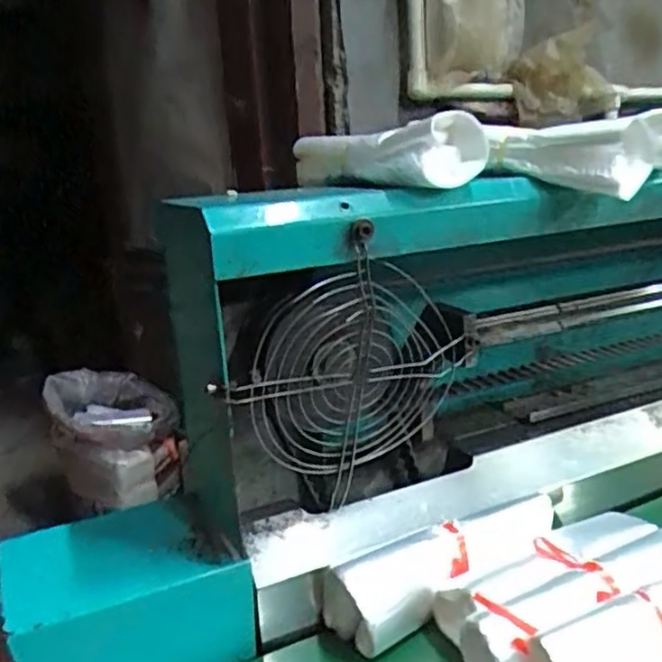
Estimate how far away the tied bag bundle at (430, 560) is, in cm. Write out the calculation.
Opposite edges: (323, 620), (552, 523)
Actual size ≈ 20.2 cm
Size in pixels = √((552 − 323)² + (620 − 523)²) = 249 px
Focal length ≈ 680 px
Depth = focal length × actual size ÷ size in pixels = 680 × 20.2 ÷ 249 = 55.2 cm
